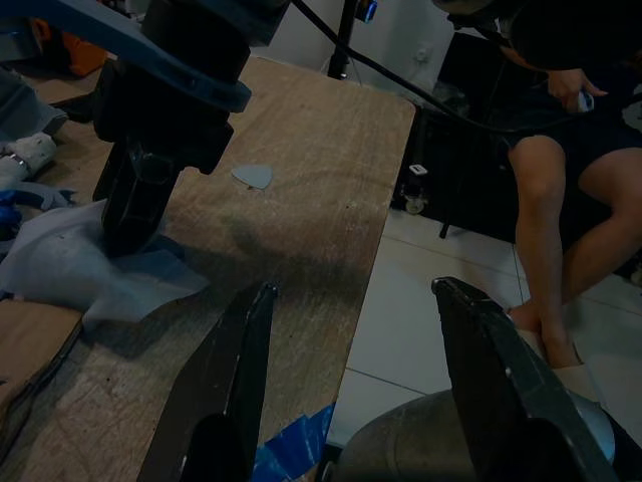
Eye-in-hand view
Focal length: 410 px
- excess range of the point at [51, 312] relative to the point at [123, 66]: 3.0 centimeters
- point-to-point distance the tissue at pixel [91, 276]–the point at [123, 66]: 9.4 centimeters
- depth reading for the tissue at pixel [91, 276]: 18.9 centimeters
